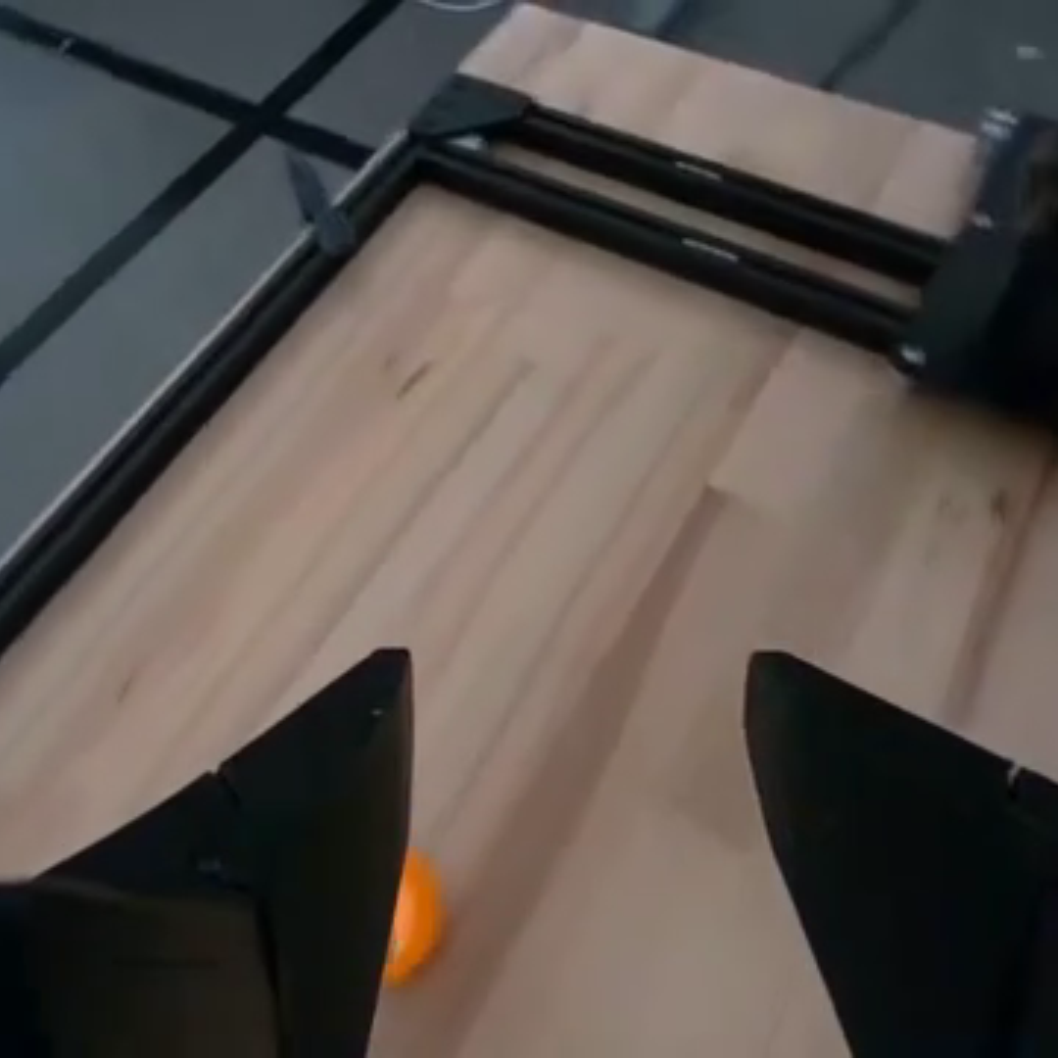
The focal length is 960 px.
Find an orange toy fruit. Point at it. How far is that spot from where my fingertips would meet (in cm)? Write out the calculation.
Where the fingertips would meet: at (583, 705), depth ≈ 11.0 cm
Orange toy fruit: at (424, 909), depth ≈ 35.4 cm
Ahead = object depth - fingertip depth = 35.4 - 11.0 = 24.4 cm
Right of the fingertips ≈ -3.6 cm
Down from the fingertips ≈ 11.9 cm
Total distance = sqrt(ahead^2 + right^2 + down^2) = sqrt(24.4^2 + (-3.6)^2 + 11.9^2) = 27.4 cm
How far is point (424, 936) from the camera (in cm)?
35.3
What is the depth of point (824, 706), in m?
0.088
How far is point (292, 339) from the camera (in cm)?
55.0
